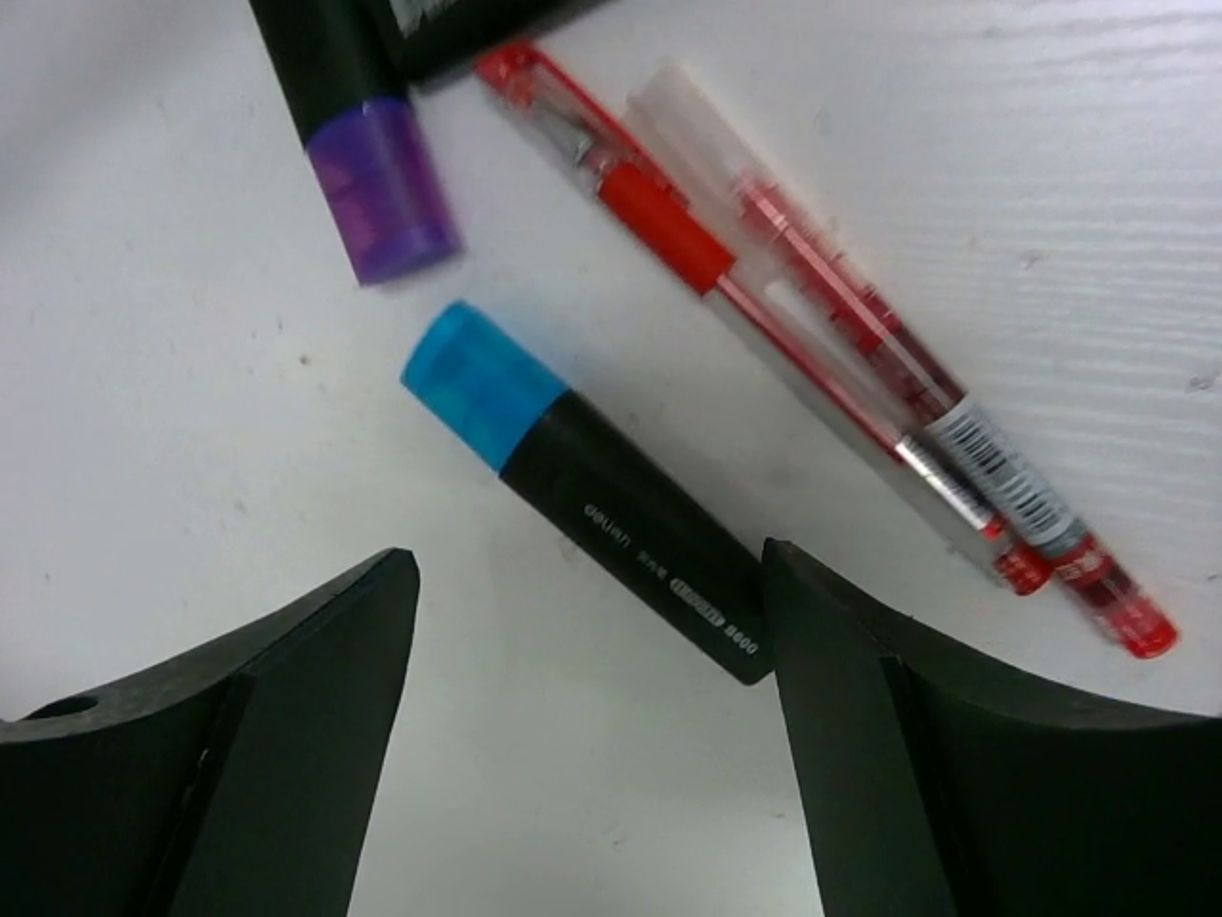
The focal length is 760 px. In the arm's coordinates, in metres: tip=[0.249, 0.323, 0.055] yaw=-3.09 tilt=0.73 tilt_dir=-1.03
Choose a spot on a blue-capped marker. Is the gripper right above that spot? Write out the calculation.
Blue-capped marker: pixel (548, 444)
Where the gripper would land: (618, 537)
Gap right in the image: about -0.015 m
Gap up in the image: about 0.020 m
Image right, in the arm's axes = (cos(yaw), sin(yaw)) = (cos(-3.09), sin(-3.09)) = (-0.999, -0.052)
Image up, in the arm's axes = (-sin(yaw), cos(yaw)) = (0.052, -0.999)
Move = gap right * image right + gap up * image up = -0.015 * (-0.999, -0.052) + 0.020 * (0.052, -0.999) = (0.016, -0.019) m
Target = tip + move = (0.249, 0.323) + (0.016, -0.019) = (0.265, 0.304) m
Distance to move = sqrt(0.016^2 + (-0.019)^2) = 0.025 m
Lined up (within 0.02 m)? 0.025 >= 0.02, so no
